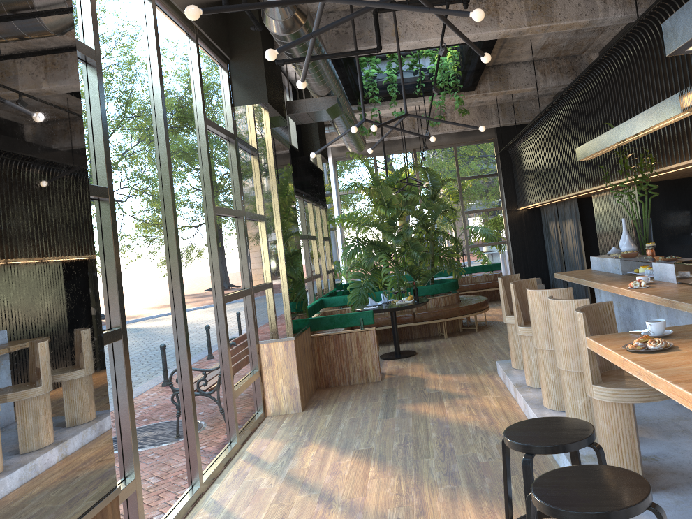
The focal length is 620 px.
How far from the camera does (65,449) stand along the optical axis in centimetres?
240

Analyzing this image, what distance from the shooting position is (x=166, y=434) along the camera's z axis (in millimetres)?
4363

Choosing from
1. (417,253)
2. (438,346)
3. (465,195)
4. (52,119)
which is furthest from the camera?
(465,195)

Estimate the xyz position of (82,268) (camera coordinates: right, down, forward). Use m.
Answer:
(-1.05, 0.03, 2.60)

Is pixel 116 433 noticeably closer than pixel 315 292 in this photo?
Yes

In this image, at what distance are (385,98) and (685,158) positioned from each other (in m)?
5.68

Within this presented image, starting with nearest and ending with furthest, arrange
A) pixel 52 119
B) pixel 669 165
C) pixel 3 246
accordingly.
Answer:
1. pixel 3 246
2. pixel 52 119
3. pixel 669 165

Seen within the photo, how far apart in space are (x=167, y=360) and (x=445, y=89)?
663 cm

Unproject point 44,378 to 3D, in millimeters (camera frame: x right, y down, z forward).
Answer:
(-1041, 406, 2300)

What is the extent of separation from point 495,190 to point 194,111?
10160 millimetres

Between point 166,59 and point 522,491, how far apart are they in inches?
162

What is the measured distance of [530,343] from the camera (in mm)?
5687

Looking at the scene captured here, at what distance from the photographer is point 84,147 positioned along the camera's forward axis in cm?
270

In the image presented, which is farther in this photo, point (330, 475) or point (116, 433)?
point (330, 475)

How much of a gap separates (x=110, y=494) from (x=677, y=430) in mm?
3497

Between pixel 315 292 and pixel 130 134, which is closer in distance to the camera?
pixel 130 134

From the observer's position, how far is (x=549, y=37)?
29.4 feet

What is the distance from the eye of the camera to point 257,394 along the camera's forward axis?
664 cm

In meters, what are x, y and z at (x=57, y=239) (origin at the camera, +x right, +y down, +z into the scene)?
(-1.08, -0.08, 2.45)

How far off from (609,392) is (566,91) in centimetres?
624

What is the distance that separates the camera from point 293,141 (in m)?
9.98

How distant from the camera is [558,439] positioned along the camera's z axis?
272cm

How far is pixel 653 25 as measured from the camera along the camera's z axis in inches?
222
